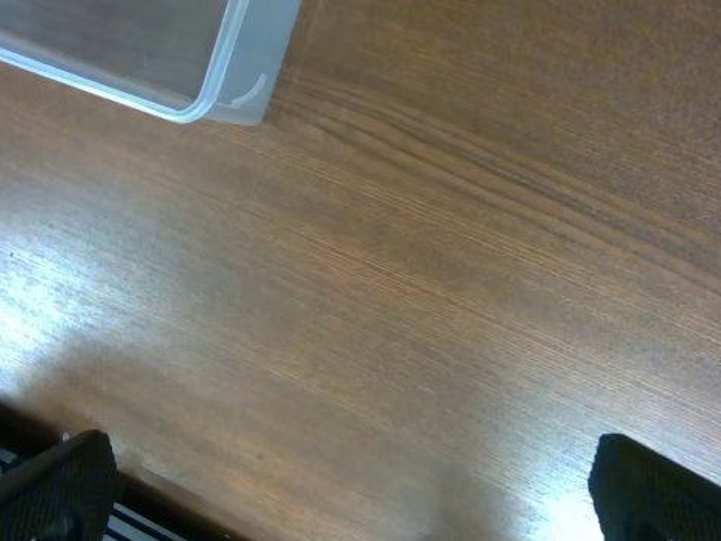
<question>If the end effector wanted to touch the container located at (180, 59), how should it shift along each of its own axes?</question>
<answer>12.2 centimetres to the left, 6.5 centimetres up, 31.2 centimetres forward</answer>
